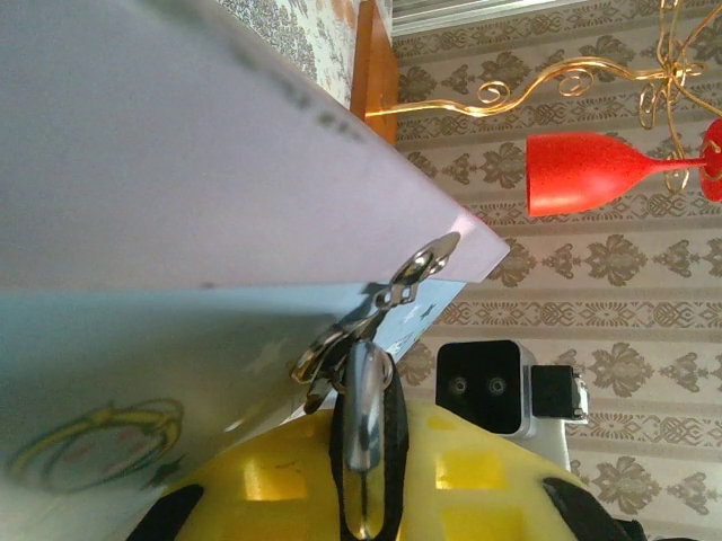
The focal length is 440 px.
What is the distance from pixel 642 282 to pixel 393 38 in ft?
1.725

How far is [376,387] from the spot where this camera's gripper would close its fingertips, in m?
0.026

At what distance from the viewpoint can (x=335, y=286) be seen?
0.070 metres

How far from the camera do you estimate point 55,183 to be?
34mm

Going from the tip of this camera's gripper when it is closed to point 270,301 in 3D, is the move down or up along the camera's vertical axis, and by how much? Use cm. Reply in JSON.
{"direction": "up", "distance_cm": 3.0}

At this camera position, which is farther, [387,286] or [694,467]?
[694,467]

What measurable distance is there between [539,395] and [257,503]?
15.8cm

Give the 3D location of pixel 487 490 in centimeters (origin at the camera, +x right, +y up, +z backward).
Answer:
(1.8, -3.1, -6.2)

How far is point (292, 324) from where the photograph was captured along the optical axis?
69 mm

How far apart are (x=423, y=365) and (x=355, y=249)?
583 mm

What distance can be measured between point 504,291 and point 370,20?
1.248 feet

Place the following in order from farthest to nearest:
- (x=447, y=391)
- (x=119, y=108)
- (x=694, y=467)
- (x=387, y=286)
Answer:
(x=694, y=467), (x=447, y=391), (x=387, y=286), (x=119, y=108)

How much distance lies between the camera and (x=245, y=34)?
0.037 metres

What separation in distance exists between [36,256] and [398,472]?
59 millimetres

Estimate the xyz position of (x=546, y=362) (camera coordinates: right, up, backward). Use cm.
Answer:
(24.1, -12.1, -58.0)

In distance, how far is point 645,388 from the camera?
1.776 ft

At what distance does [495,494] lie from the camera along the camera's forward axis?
6.2 centimetres

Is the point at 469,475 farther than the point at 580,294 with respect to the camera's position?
No

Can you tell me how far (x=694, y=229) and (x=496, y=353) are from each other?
498 mm

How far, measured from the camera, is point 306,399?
95mm

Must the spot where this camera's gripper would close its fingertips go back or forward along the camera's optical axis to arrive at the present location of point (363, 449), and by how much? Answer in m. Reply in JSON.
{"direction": "back", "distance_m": 0.026}

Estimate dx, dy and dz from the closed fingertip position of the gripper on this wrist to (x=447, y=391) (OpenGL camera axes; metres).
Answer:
(0.037, -0.022, -0.113)

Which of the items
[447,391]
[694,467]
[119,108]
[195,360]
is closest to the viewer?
[119,108]

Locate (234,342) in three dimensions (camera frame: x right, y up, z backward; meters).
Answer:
(-0.018, -0.010, -0.061)

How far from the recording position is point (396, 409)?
3.12 inches

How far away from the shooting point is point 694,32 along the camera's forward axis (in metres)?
0.557

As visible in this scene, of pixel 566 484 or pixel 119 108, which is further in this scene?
pixel 566 484
